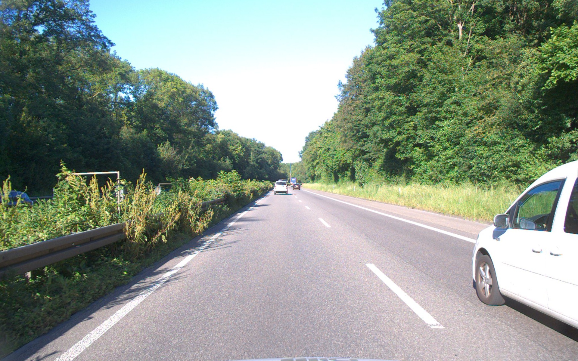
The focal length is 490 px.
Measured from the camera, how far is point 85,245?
23.9 ft

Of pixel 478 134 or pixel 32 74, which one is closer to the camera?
pixel 478 134

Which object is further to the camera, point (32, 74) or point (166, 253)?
point (32, 74)

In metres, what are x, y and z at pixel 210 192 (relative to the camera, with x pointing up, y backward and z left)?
(-0.68, -23.50, 4.04)

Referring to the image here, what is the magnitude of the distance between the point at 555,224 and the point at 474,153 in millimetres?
26295

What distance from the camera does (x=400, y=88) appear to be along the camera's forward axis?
4546cm

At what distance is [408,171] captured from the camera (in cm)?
4684

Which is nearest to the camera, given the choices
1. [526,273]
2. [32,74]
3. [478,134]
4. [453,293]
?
[526,273]

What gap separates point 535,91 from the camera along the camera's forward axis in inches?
825

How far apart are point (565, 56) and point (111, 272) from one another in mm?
17403

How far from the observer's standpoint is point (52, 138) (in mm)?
40419

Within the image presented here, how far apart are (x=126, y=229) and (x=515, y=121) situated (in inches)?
822

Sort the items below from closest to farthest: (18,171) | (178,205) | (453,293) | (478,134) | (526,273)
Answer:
(526,273)
(453,293)
(178,205)
(478,134)
(18,171)

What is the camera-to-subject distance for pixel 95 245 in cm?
762

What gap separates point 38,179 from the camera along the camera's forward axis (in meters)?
37.7

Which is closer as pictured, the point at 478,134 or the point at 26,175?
the point at 478,134

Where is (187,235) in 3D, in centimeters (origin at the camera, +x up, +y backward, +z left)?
(-150, -1314, 287)

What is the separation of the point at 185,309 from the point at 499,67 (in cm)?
2899

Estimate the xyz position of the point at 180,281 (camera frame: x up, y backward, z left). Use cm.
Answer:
(-157, -773, 181)

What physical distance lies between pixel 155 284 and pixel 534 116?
1948cm

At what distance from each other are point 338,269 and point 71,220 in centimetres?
468

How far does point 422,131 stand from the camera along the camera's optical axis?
3761 centimetres

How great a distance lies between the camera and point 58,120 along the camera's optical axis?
45472 mm
